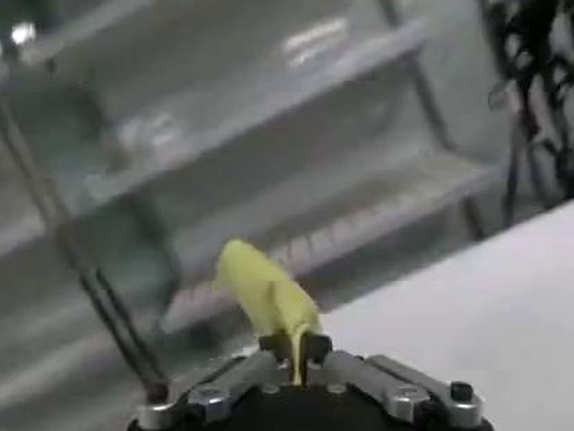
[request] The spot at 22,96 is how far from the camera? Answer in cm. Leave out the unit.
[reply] 133.3
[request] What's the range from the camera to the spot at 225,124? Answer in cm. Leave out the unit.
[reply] 103.1
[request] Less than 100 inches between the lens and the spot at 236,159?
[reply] yep
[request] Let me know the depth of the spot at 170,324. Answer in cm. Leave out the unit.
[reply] 110.9
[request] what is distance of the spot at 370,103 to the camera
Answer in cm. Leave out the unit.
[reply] 139.9
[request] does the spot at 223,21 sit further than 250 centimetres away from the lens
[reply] nope
